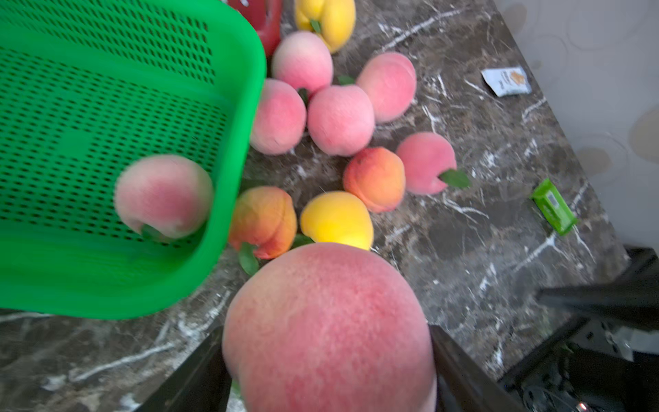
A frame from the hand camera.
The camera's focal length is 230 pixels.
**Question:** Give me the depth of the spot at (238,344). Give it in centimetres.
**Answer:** ~7.8 centimetres

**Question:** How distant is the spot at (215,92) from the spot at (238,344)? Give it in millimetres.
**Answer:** ~299 millimetres

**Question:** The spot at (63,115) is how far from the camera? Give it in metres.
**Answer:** ~0.249 metres

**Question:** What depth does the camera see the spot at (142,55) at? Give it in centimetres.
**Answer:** ~26.2 centimetres

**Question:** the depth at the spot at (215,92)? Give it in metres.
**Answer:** ~0.291 metres

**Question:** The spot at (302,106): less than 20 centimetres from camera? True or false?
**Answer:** False

